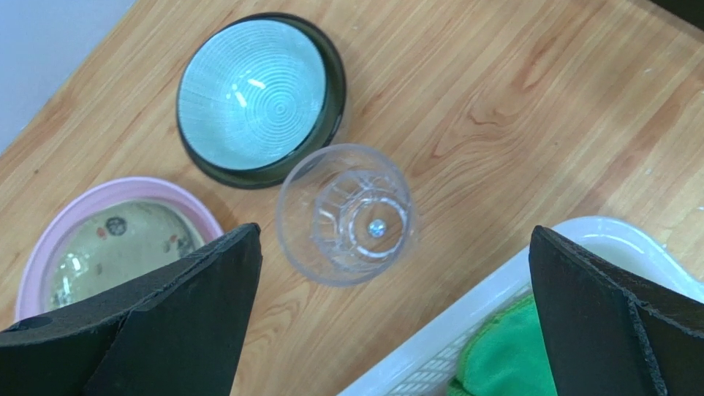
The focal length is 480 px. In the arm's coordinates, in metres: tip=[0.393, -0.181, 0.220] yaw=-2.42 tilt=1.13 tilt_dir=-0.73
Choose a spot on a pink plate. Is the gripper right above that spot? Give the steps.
Pink plate: at (44, 250)
Going straight down, the gripper lands at: (464, 274)
Error right in the image ≈ -0.341 m
Error up in the image ≈ 0.016 m
Image right, in the arm's axes = (cos(yaw), sin(yaw)) = (cos(-2.42), sin(-2.42)) = (-0.751, -0.661)
Image up, in the arm's axes = (-sin(yaw), cos(yaw)) = (0.661, -0.751)
Move = error right * image right + error up * image up = -0.341 * (-0.751, -0.661) + 0.016 * (0.661, -0.751) = (0.267, 0.213) m
Goal = tip + move = (0.393, -0.181) + (0.267, 0.213) = (0.660, 0.032) m
Length of the move = sqrt(0.267^2 + 0.213^2) = 0.342 m
Lined up (within 0.02 m)? 0.342 >= 0.02, so no
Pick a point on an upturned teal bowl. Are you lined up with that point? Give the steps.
Upturned teal bowl: at (259, 98)
Going straight down, the gripper lands at: (464, 274)
Error right in the image ≈ -0.155 m
Error up in the image ≈ 0.135 m
Image right, in the arm's axes = (cos(yaw), sin(yaw)) = (cos(-2.42), sin(-2.42)) = (-0.751, -0.661)
Image up, in the arm's axes = (-sin(yaw), cos(yaw)) = (0.661, -0.751)
Move = error right * image right + error up * image up = -0.155 * (-0.751, -0.661) + 0.135 * (0.661, -0.751) = (0.206, 0.001) m
Goal = tip + move = (0.393, -0.181) + (0.206, 0.001) = (0.599, -0.180) m
Length of the move = sqrt(0.206^2 + 0.001^2) = 0.206 m
Lined up (within 0.02 m)? 0.206 >= 0.02, so no
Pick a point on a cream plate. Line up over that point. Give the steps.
Cream plate: at (120, 248)
Going straight down, the gripper lands at: (464, 274)
Error right in the image ≈ -0.283 m
Error up in the image ≈ 0.019 m
Image right, in the arm's axes = (cos(yaw), sin(yaw)) = (cos(-2.42), sin(-2.42)) = (-0.751, -0.661)
Image up, in the arm's axes = (-sin(yaw), cos(yaw)) = (0.661, -0.751)
Move = error right * image right + error up * image up = -0.283 * (-0.751, -0.661) + 0.019 * (0.661, -0.751) = (0.225, 0.173) m
Goal = tip + move = (0.393, -0.181) + (0.225, 0.173) = (0.618, -0.008) m
Length of the move = sqrt(0.225^2 + 0.173^2) = 0.284 m
Already lined up (within 0.02 m)? 0.284 >= 0.02, so no
